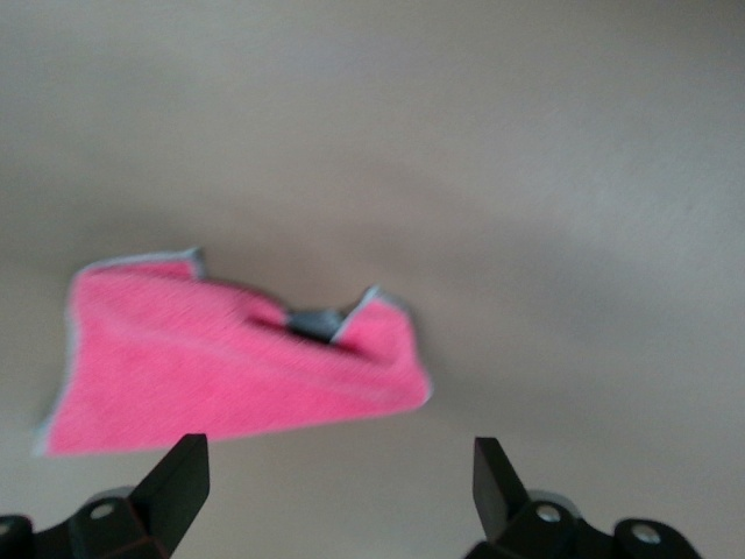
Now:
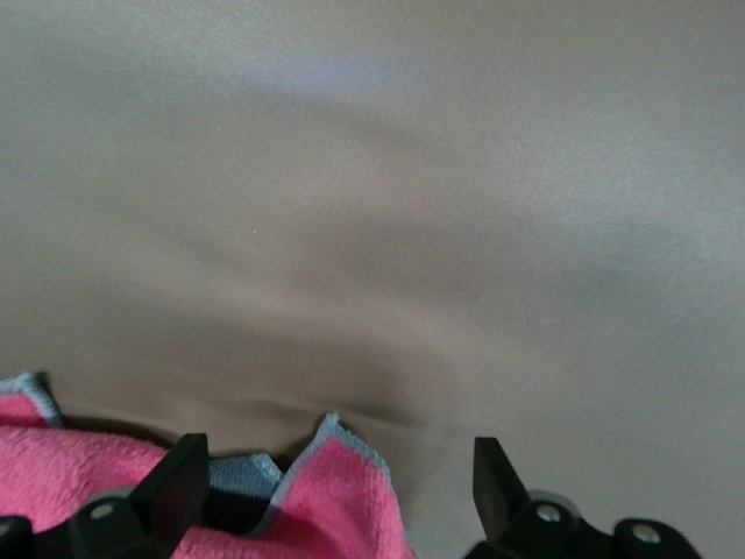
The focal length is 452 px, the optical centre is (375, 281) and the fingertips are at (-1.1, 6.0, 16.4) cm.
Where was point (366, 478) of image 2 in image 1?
[394, 319]
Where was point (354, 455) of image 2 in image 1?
[388, 306]
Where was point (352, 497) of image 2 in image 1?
[385, 329]
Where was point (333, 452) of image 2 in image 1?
[375, 306]
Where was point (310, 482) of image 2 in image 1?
[361, 321]
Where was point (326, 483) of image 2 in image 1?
[371, 321]
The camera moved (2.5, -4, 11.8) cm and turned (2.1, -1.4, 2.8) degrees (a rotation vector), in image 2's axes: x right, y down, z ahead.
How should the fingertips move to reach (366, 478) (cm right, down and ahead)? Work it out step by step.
In image 1: (394, 319)
Lens distortion: small
With the camera's turn undone = (394, 319) rotated by (-2.1, 1.4, -2.8) degrees = (407, 335)
Parallax in y = 335 - 478 = -143 px
Pixels from centre = 335 - 281 = 54 px
Depth = (focal length * move down - pixels from centre * move ahead) / parallax = (452 * (-4) - 54 * 11.8) / (-143) = (-1808 - 637.2) / (-143) = -2445.2 / (-143) = 17.1 cm
Right of the camera = (x - centre x) * depth / focal length = (366 - 375) * 17.1 / 452 = -0.3 cm
Down from the camera = (y - centre y) * depth / focal length = (478 - 281) * 17.1 / 452 = 7.5 cm
From the fingertips = (right, down, depth) - fingertips = (-0.3, 7.5, 17.1) - (-1.1, 6.0, 16.4) = (0.8, 1.5, 0.7) cm
Would the fingertips close on that exact spot? maybe
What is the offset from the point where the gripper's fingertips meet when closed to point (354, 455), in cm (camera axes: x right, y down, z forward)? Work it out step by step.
In image 1: (388, 306)
Lens distortion: small
With the camera's turn undone = (388, 306) rotated by (-2.1, 1.4, -2.8) degrees = (401, 322)
Parallax in y = 322 - 455 = -133 px
Pixels from centre = 322 - 281 = 41 px
Depth = (focal length * move down - pixels from centre * move ahead) / parallax = (452 * (-4) - 41 * 11.8) / (-133) = (-1808 - 483.8) / (-133) = -2291.8 / (-133) = 17.2 cm
Right of the camera = (x - centre x) * depth / focal length = (354 - 375) * 17.2 / 452 = -0.8 cm
Down from the camera = (y - centre y) * depth / focal length = (455 - 281) * 17.2 / 452 = 6.6 cm
From the fingertips = (right, down, depth) - fingertips = (-0.8, 6.6, 17.2) - (-1.1, 6.0, 16.4) = (0.3, 0.6, 0.8) cm
Would the fingertips close on that exact spot? maybe
